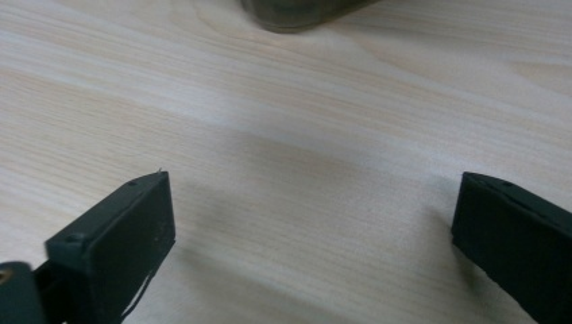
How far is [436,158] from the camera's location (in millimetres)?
110

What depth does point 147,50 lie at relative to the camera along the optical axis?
0.145 meters

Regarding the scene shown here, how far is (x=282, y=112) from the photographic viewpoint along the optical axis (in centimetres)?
12.3

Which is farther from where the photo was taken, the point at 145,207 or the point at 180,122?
the point at 180,122

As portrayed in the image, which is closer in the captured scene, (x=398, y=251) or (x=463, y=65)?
(x=398, y=251)

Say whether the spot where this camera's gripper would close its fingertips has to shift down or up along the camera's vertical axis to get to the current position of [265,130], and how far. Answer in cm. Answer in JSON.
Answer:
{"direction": "up", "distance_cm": 1.9}

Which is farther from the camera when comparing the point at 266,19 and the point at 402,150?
the point at 266,19

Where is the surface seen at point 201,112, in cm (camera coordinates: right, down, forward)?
(-3.6, -2.1, 12.6)

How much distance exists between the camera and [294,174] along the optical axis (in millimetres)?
111

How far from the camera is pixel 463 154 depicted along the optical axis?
4.31 inches

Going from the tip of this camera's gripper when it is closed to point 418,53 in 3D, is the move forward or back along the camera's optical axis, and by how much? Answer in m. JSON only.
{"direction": "forward", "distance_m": 0.020}

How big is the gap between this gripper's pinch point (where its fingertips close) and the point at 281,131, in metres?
0.023

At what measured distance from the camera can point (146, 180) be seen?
0.242 feet

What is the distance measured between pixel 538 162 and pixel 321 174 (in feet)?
0.260

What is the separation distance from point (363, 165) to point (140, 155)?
8.8 centimetres

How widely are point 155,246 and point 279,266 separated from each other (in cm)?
4.1

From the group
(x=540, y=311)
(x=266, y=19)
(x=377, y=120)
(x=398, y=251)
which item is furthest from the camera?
(x=266, y=19)

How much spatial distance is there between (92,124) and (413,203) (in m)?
0.135

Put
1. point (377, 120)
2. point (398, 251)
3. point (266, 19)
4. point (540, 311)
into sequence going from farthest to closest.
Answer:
point (266, 19) > point (377, 120) > point (398, 251) > point (540, 311)

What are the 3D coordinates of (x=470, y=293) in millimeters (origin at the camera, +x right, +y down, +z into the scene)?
(57, 41, 90)

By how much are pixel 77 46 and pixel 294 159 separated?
130 millimetres

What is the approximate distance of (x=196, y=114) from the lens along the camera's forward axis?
0.126 metres

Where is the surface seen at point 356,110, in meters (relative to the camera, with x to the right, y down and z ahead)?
(0.030, -0.021, 0.121)

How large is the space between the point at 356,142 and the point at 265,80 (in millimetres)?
50

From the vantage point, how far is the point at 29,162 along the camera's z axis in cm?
12.1

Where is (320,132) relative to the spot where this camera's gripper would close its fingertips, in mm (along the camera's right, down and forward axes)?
(5, -18, 5)

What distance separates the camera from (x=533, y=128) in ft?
0.369
